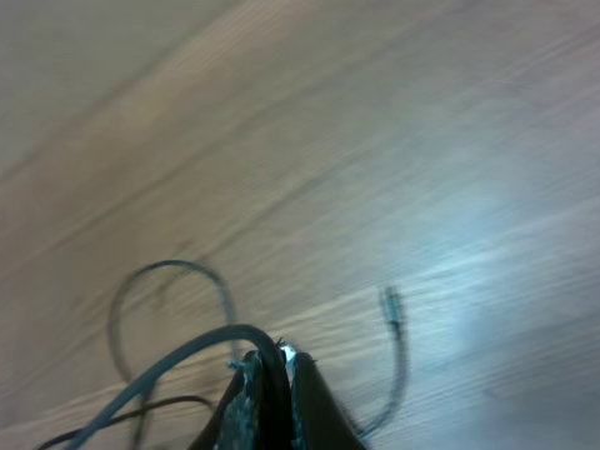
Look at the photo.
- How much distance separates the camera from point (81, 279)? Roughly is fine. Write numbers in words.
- five hundred fifteen millimetres
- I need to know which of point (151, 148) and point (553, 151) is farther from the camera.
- point (151, 148)
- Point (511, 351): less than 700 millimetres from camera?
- yes
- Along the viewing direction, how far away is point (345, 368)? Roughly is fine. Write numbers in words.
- three hundred fifty-two millimetres
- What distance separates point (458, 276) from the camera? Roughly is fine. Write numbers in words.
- three hundred twenty-six millimetres
